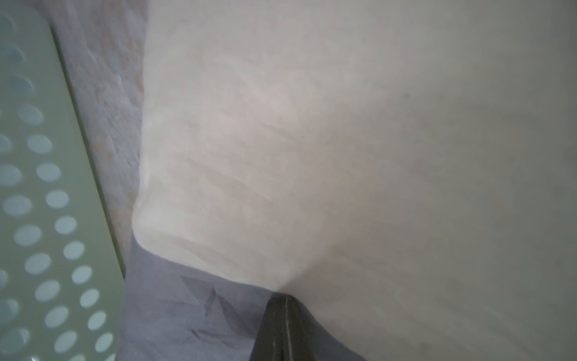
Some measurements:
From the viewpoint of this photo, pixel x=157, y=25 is 9.4 cm away.
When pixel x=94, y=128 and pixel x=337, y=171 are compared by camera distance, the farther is pixel x=94, y=128.
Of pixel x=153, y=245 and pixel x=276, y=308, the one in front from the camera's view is pixel x=276, y=308.
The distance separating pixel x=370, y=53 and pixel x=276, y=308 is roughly 9.4 cm.
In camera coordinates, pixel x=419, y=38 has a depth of 6.4 cm.
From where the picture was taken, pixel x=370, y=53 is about 6.8 cm away.
